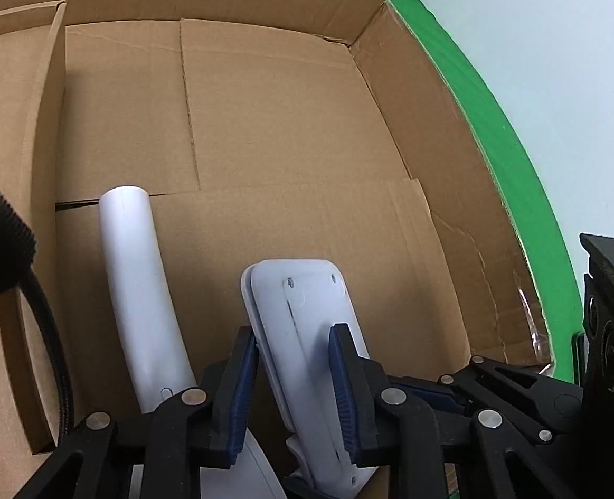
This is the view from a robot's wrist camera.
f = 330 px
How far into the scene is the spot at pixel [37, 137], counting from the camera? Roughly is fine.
9cm
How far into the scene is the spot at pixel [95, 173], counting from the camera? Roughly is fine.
14cm
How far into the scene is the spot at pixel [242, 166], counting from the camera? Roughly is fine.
19cm
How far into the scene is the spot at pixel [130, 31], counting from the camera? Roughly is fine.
18cm
